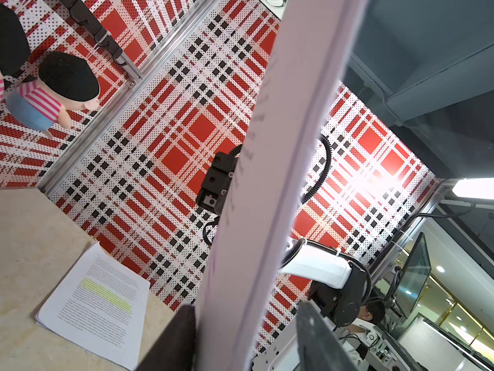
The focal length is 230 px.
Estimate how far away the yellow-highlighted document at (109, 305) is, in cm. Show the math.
Real span ≈ 21.2 cm
Opposite edges: (62, 280), (143, 323)
Span in the image = √((143 − 62)² + (323 − 280)²) = 92 px
Distance from the camera = focal length × real span / span in the image = 230 × 21.2 / 92 = 53.0 cm
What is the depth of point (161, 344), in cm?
7.2
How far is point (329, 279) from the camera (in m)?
0.441
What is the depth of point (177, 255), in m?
0.818
